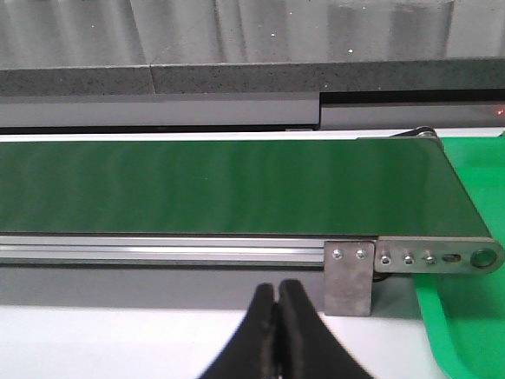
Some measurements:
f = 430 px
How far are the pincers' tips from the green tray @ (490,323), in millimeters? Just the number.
241
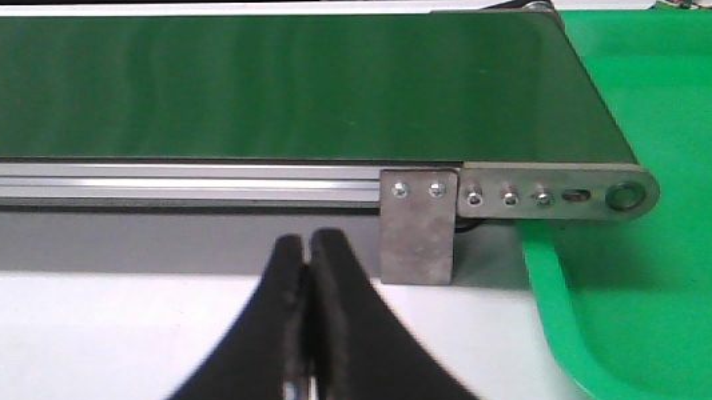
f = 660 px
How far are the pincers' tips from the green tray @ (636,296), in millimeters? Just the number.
241
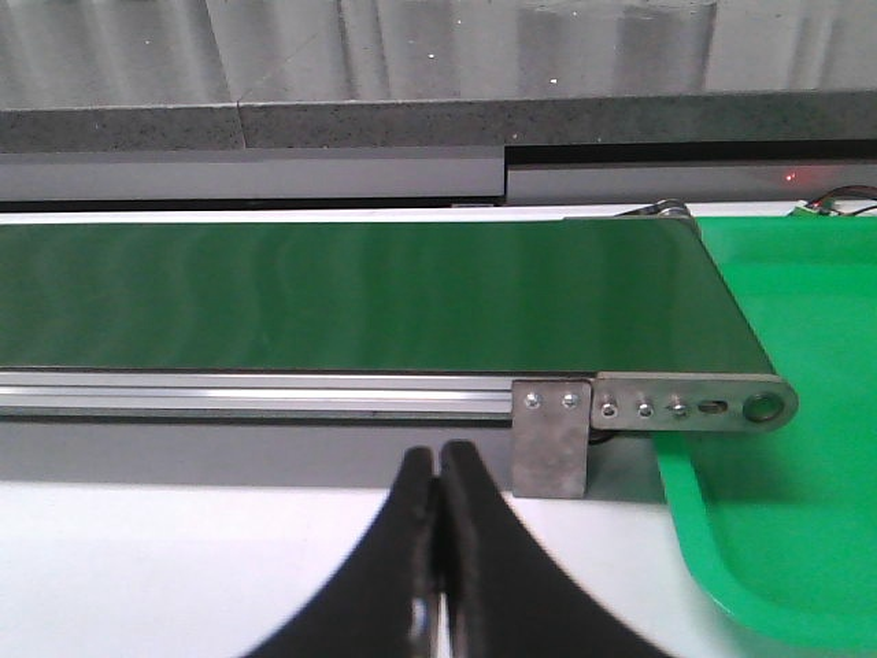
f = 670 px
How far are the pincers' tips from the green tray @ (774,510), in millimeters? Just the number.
241
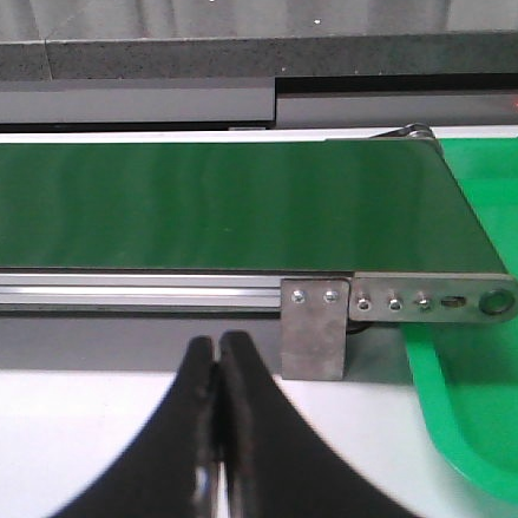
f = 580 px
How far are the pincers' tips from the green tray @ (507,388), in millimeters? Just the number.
242
